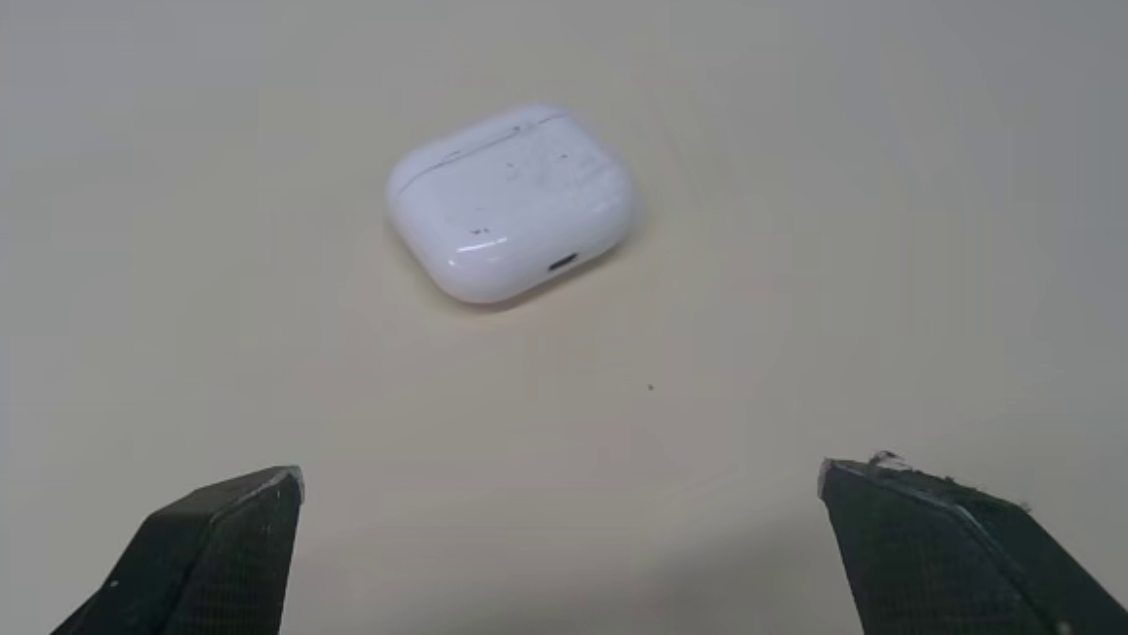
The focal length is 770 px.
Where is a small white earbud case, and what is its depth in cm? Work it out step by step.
Position in the image: (513, 200)
Opposite edges: (410, 247), (611, 157)
Size in the image = sqrt((611 - 410)^2 + (247 - 157)^2) = 220 px
Actual size: about 4.7 cm
Distance = focal length * actual size / size in the image = 770 * 4.7 / 220 = 16.4 cm
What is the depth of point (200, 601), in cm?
6.9
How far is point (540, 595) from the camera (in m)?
0.125
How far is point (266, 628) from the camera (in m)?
0.086
